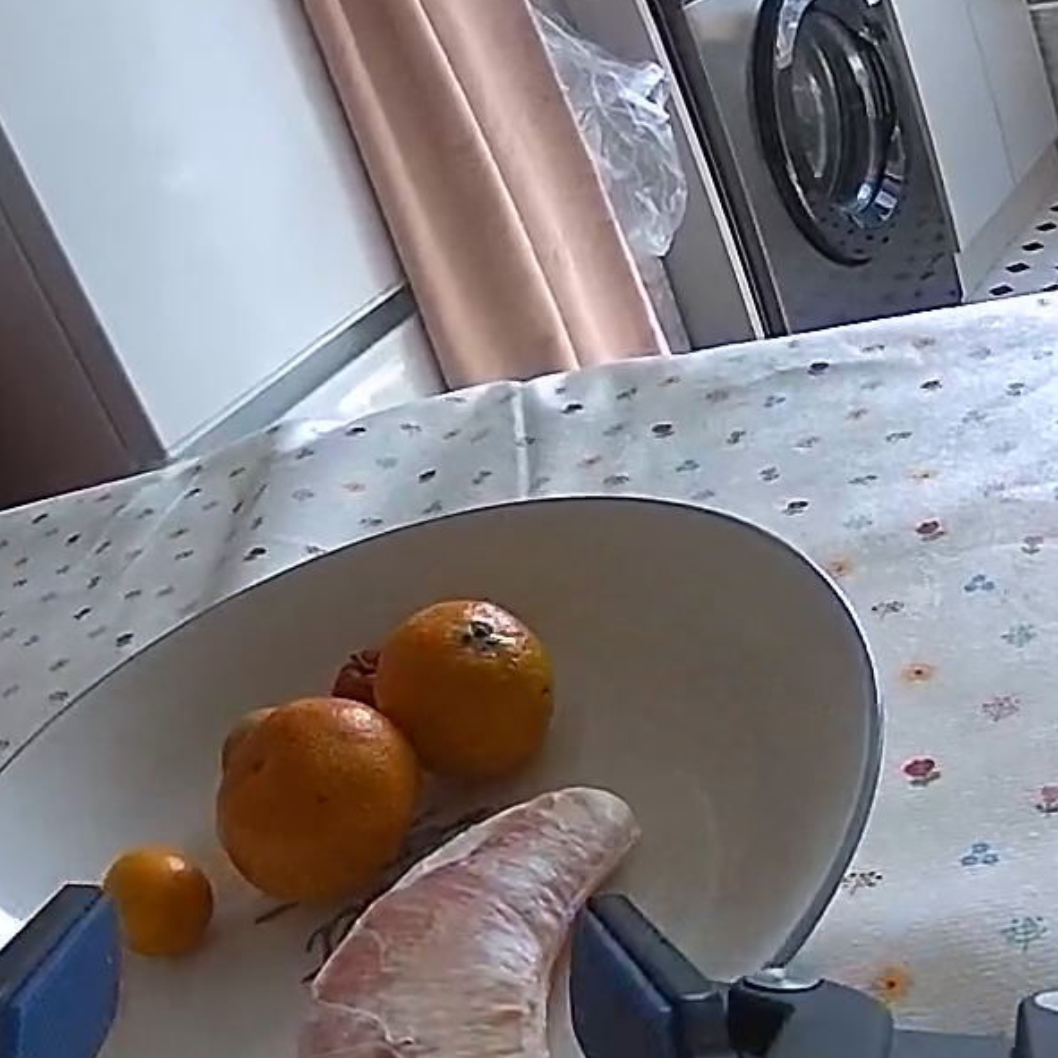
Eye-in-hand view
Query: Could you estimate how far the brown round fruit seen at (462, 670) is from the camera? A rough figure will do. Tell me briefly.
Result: About 27 cm from the camera.
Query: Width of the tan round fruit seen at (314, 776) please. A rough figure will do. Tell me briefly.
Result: Close to 4 cm.
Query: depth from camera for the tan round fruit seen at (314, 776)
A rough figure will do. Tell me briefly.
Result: About 26 cm from the camera.
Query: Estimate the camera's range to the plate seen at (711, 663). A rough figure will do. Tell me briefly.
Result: Roughly 26 cm from the viewpoint.
